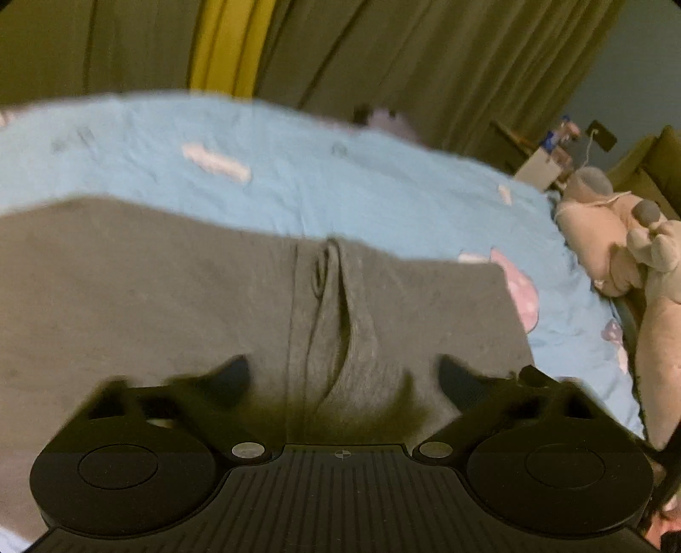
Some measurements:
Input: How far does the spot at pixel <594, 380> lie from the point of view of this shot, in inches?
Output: 13.3 in.
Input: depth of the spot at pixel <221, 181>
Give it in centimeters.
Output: 29.1 cm.
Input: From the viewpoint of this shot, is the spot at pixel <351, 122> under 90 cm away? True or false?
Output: False.
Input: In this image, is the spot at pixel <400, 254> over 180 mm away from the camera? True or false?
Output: True.
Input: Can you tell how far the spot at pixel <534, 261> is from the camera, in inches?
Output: 17.7 in.
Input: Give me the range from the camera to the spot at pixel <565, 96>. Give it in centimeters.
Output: 108.9 cm.
